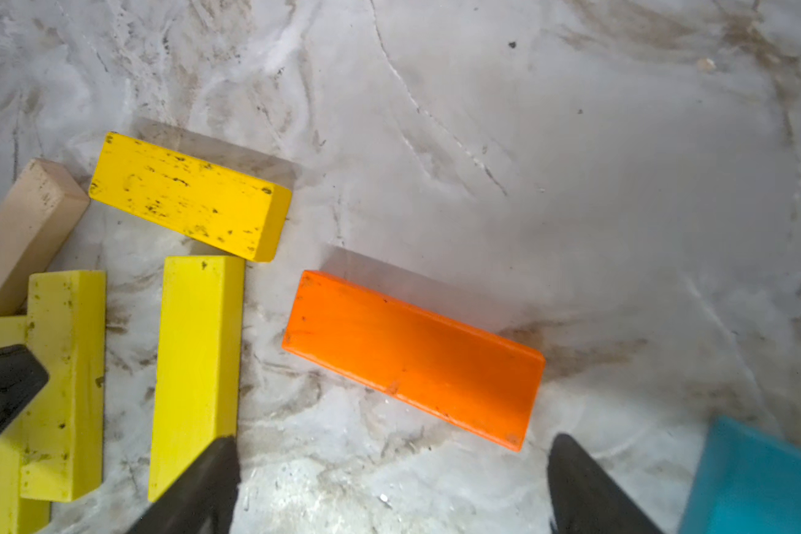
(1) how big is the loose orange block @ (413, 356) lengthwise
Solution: about 3.5 inches
